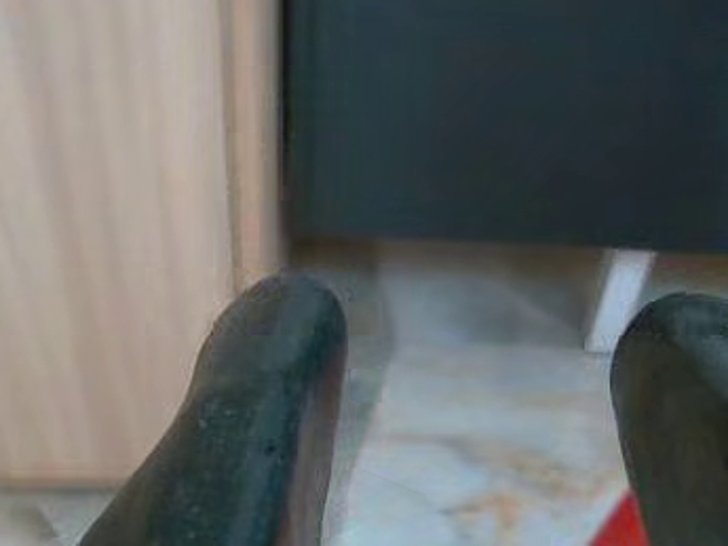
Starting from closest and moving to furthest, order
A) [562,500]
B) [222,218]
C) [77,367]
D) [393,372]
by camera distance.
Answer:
[222,218]
[77,367]
[562,500]
[393,372]

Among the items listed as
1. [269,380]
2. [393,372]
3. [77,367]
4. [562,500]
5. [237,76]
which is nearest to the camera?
[269,380]

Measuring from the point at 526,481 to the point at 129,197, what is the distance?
0.50 meters

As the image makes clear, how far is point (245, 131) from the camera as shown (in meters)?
0.50

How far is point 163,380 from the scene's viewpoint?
0.62 metres

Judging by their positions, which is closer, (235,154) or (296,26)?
(235,154)

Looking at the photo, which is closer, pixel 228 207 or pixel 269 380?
pixel 269 380

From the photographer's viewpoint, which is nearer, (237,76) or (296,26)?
(237,76)

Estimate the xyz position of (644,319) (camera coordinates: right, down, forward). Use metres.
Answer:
(0.034, 0.006, 0.101)

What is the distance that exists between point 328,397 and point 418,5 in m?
0.56

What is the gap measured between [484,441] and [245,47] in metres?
0.53

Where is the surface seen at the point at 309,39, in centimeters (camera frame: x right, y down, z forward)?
(-3.9, -17.0, 63.3)

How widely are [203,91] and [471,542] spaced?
496 millimetres

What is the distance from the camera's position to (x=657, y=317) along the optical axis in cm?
9.7

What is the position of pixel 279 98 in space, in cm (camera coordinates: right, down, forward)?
(-6.2, -13.0, 65.2)

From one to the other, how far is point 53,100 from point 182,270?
131 millimetres

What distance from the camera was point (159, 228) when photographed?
0.54 metres

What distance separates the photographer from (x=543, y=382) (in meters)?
0.94

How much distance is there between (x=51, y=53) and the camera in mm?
463

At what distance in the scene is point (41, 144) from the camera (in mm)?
499

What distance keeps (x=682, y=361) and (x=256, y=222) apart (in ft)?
1.52

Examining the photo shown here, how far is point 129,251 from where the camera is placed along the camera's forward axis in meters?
0.55

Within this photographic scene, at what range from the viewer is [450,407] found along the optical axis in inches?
35.54
